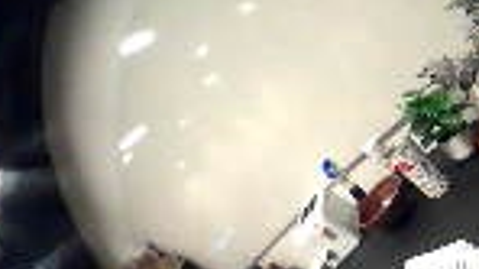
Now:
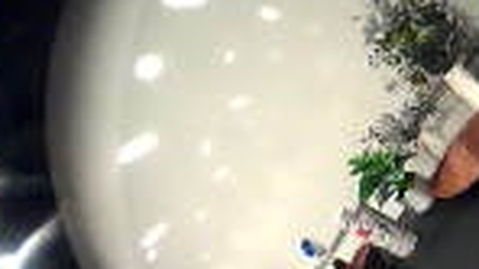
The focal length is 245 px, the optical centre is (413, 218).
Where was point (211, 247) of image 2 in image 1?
[209, 153]
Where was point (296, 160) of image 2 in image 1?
[331, 77]
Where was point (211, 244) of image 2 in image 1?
[210, 150]
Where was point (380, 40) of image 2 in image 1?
out of view
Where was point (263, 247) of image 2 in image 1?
[268, 161]
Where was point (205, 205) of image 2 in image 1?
[213, 107]
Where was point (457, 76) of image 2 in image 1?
out of view
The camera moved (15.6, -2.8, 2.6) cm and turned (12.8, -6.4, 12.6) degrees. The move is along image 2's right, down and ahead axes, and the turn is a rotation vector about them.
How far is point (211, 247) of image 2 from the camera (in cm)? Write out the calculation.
In image 1: (209, 153)
Lens distortion: too large to triangulate
Estimated depth ≈ 105.6 cm
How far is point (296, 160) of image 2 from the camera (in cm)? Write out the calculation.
In image 1: (331, 77)
Lens distortion: too large to triangulate
Estimated depth ≈ 82.9 cm
